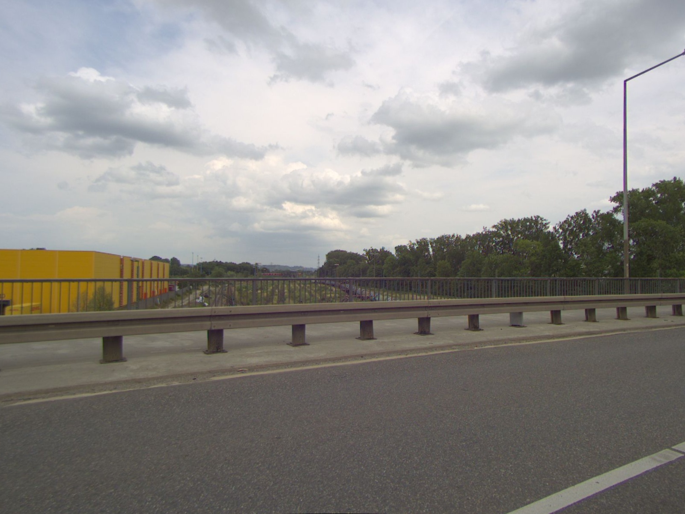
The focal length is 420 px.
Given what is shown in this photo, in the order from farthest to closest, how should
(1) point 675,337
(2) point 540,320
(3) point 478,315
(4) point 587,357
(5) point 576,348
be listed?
(3) point 478,315, (2) point 540,320, (1) point 675,337, (5) point 576,348, (4) point 587,357

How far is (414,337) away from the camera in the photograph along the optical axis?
23.8 ft

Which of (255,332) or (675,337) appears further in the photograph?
(675,337)

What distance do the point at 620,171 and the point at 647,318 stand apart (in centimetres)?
797

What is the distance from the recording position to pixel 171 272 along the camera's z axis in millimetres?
8349

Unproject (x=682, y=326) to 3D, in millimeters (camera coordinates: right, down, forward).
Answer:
(7991, 1580, 10005)

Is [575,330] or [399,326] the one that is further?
[575,330]

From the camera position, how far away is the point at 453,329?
8.18 metres

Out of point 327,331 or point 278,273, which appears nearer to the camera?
point 327,331

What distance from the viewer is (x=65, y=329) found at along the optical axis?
4885 mm

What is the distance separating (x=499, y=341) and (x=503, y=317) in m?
2.96

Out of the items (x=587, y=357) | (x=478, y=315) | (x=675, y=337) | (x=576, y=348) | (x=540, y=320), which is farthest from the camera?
(x=478, y=315)

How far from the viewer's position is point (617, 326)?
9.59 meters

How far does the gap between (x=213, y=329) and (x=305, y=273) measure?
395 centimetres

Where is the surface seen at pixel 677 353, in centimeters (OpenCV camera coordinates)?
(546, 151, 694)

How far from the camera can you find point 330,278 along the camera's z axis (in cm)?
1015

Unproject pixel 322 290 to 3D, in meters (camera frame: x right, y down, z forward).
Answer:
(-0.49, 0.77, 10.10)

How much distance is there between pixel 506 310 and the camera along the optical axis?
30.8ft

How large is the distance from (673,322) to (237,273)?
1053 centimetres

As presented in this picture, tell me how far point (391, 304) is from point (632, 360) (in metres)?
3.68

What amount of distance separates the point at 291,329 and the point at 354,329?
3.84 ft

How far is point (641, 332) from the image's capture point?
29.0ft

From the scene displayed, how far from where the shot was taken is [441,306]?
791 cm
